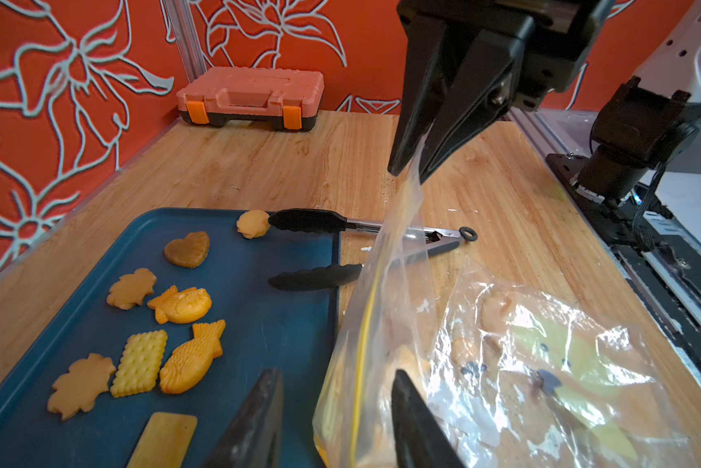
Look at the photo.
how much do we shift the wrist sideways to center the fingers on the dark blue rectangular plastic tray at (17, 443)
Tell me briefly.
About 238 mm to the left, I think.
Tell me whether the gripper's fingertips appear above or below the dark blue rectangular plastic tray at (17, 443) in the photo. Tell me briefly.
The gripper's fingertips appear above the dark blue rectangular plastic tray at (17, 443) in the photo.
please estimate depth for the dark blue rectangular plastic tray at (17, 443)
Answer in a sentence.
That's 204 mm.
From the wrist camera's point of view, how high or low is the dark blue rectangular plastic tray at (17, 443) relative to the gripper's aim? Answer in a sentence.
Offset is 138 mm down.
